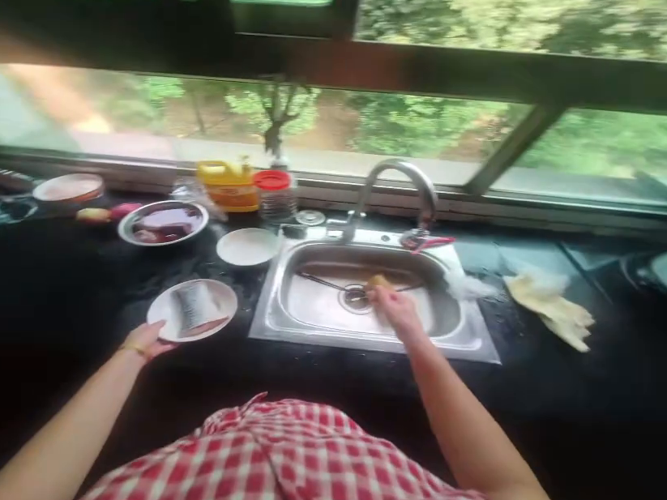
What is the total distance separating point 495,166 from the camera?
66.2 cm

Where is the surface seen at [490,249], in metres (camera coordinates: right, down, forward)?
(0.449, -0.005, 0.795)

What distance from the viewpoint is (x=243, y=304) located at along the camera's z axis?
0.590 metres

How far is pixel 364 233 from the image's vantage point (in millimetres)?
752

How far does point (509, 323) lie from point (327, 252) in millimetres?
497

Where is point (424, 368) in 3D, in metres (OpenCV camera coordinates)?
(0.121, 0.211, 0.387)

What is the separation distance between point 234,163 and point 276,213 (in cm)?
21.5

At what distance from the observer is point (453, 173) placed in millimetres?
803

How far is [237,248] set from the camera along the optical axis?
2.095 ft

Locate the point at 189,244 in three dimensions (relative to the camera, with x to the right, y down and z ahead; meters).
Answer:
(-0.401, -0.020, 0.676)

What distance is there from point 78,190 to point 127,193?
0.138 m

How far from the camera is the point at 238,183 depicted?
60.2cm

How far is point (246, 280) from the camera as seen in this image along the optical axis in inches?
24.50

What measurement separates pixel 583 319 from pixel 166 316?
923 millimetres

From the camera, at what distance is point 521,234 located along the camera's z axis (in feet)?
2.883

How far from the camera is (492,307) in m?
0.678

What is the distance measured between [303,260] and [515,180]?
2.259ft

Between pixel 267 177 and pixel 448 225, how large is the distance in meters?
0.618
